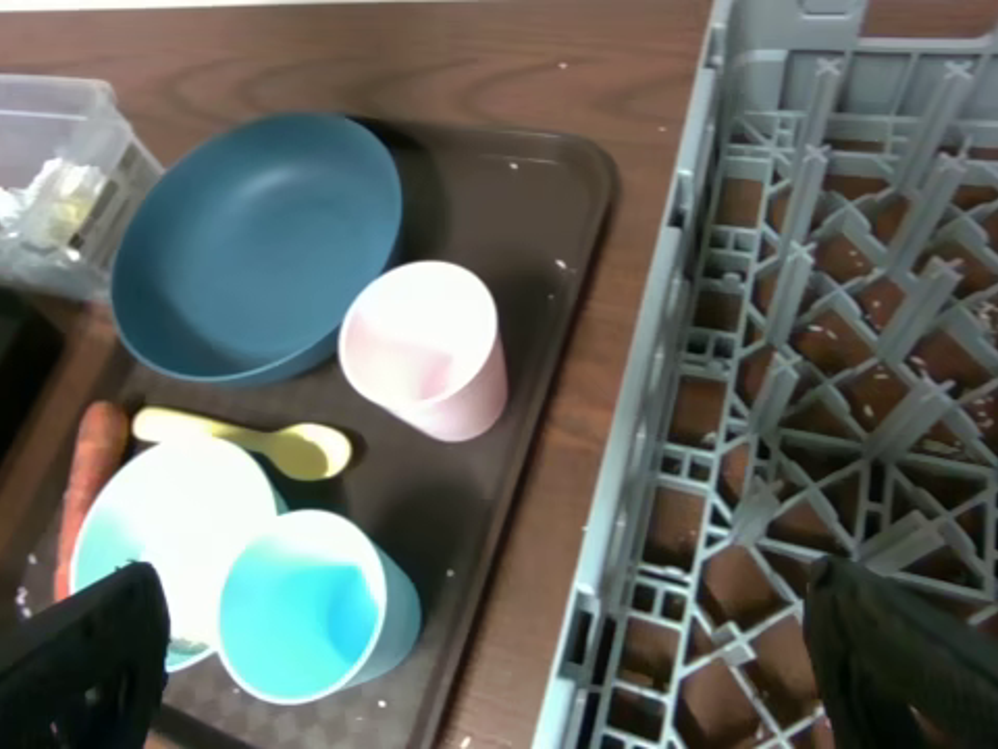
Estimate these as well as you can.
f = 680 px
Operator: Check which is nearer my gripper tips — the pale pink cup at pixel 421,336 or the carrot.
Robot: The pale pink cup.
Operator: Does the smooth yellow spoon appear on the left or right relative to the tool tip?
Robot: Left.
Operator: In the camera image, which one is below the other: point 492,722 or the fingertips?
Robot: Point 492,722.
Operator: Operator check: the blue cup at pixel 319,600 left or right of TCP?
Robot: Left.
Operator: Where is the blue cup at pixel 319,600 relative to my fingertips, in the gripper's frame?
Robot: 7.9 centimetres left, 17.9 centimetres down and 19.3 centimetres forward.
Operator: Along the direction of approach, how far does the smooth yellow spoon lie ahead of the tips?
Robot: 26.5 centimetres.
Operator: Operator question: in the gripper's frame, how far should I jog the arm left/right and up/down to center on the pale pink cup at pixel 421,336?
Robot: 2.9 centimetres left and 6.1 centimetres down.
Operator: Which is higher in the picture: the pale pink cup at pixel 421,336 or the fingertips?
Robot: The pale pink cup at pixel 421,336.
